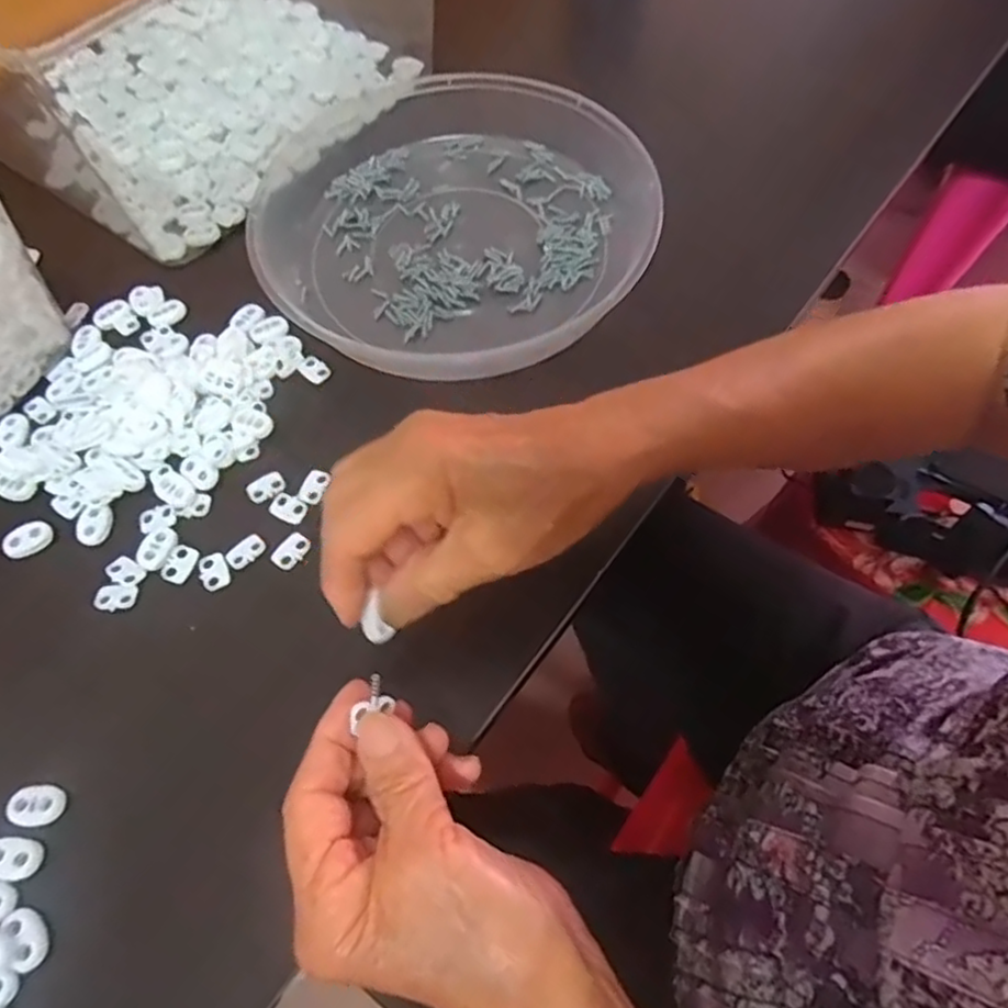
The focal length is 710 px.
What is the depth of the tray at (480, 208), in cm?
43.1
